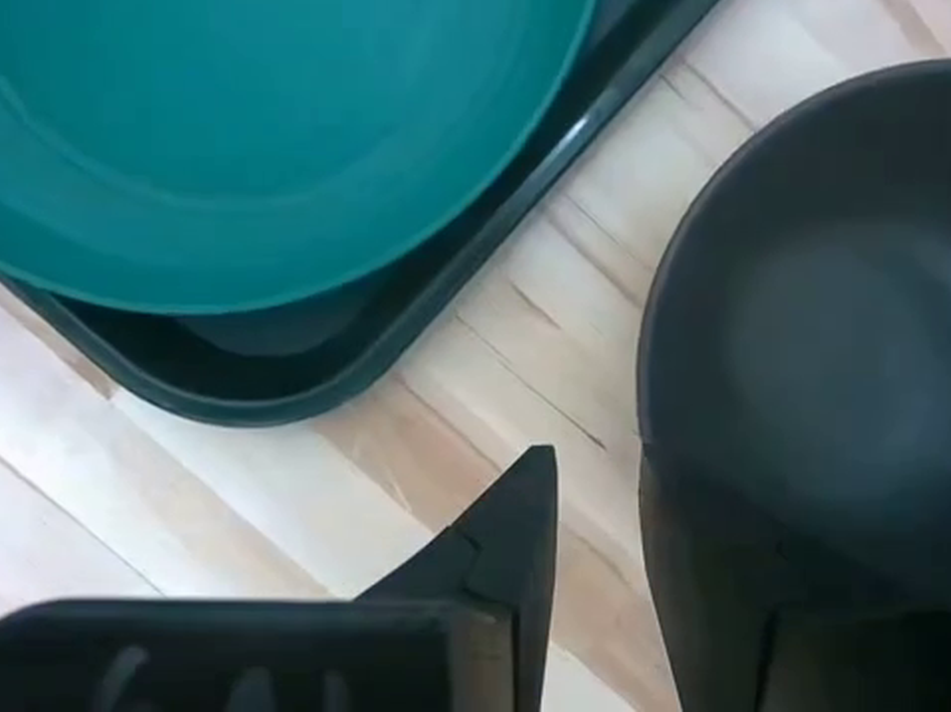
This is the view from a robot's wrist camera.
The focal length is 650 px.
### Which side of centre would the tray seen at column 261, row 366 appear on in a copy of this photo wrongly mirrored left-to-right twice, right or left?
left

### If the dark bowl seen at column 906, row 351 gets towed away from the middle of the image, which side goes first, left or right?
right

